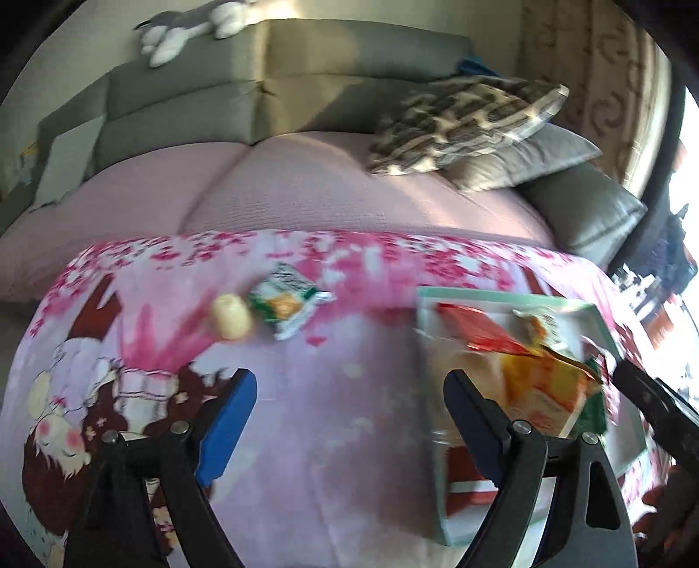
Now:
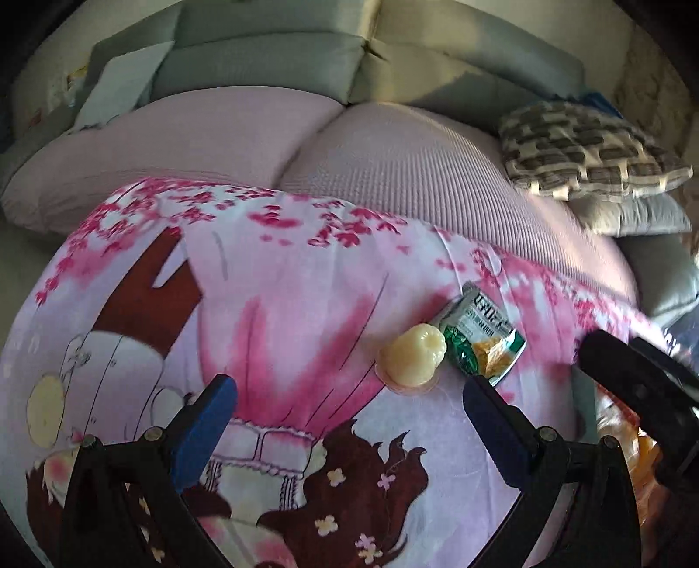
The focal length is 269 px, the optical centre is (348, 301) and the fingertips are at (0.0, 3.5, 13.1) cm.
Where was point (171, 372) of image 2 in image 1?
[105, 350]
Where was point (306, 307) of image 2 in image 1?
[177, 302]
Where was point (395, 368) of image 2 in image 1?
[220, 328]
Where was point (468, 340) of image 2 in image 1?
[265, 299]
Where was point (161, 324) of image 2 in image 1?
[101, 327]
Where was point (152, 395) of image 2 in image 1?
[95, 364]
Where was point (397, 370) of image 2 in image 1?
[218, 327]
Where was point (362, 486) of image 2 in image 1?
[193, 402]
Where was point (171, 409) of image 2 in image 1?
[103, 370]
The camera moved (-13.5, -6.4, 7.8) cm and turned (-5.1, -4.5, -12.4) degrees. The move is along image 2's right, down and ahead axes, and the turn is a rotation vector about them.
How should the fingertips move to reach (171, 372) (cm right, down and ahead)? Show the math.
In image 1: (105, 350)
Lens distortion: too large to triangulate
Depth ≈ 13.5 cm
Right of the camera ≈ -10.8 cm
Down from the camera ≈ 4.4 cm
From the fingertips = (right, down, depth) − fingertips = (-10.8, 4.4, 13.5) − (0.0, 3.5, 13.1) = (-10.8, 0.9, 0.4) cm
Would closing now pinch that exact spot? no
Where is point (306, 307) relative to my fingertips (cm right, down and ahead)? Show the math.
In image 1: (177, 302)
Lens distortion: too large to triangulate
Depth ≈ 18.4 cm
Right of the camera = (x − centre x) × depth / focal length = (306 − 348) × 18.4 / 269 = -2.9 cm
Down from the camera = (y − centre y) × depth / focal length = (307 − 301) × 18.4 / 269 = 0.4 cm
From the fingertips = (right, down, depth) − fingertips = (-2.9, 0.4, 18.4) − (0.0, 3.5, 13.1) = (-2.9, -3.1, 5.3) cm
Would closing now pinch that exact spot? no
